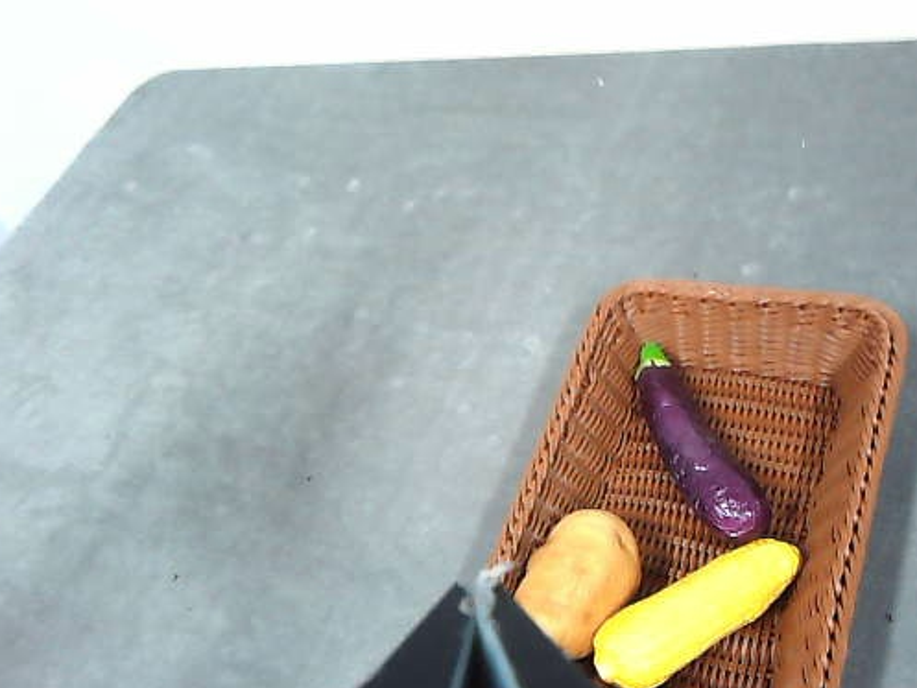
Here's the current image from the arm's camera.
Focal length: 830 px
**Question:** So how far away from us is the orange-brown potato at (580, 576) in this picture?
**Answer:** 45.2 cm, roughly.

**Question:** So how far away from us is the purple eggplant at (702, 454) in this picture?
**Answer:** 49.1 cm, roughly.

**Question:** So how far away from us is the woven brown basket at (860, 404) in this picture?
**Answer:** 49.2 cm, roughly.

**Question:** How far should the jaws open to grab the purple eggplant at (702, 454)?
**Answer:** 3.2 cm wide.

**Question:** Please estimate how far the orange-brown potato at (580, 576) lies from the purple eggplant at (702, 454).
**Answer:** The distance is about 10.8 cm.

